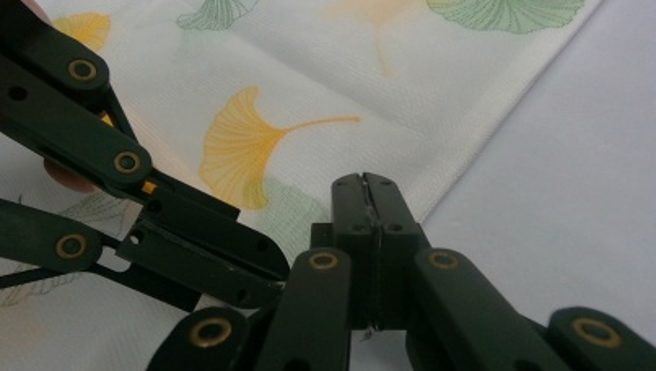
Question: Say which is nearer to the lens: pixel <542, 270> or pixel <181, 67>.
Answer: Pixel <542, 270>

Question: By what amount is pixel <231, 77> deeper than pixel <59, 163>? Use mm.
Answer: 71 mm

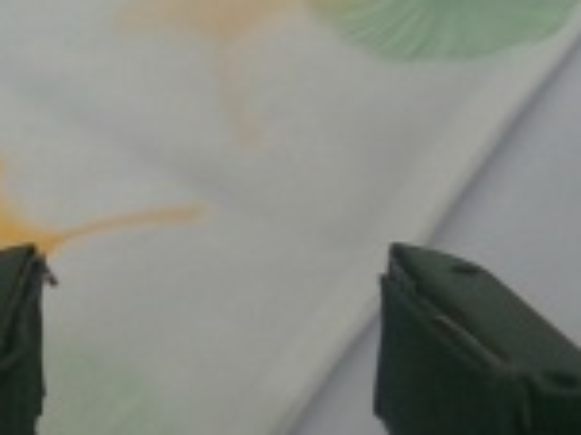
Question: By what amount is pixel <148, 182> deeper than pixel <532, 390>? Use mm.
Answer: 95 mm

